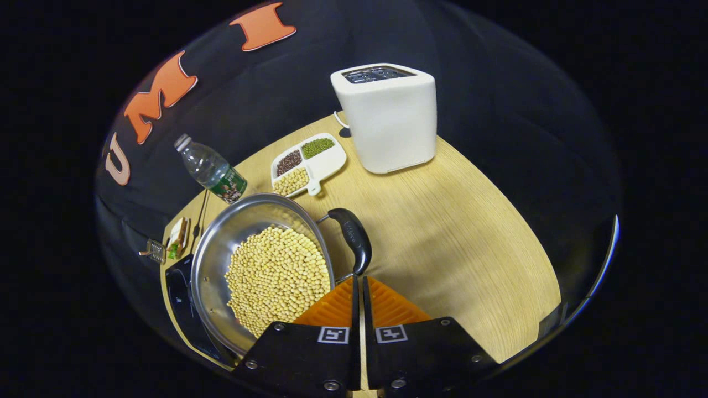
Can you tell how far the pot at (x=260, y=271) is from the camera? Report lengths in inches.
8.7in from the camera.
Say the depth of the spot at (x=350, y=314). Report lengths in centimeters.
8.9cm, roughly.
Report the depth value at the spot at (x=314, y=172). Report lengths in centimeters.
Around 29.0cm.
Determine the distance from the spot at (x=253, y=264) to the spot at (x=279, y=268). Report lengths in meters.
I get 0.051m.
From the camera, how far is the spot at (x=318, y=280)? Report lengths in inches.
Roughly 7.4in.
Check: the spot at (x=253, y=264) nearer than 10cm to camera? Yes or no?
no
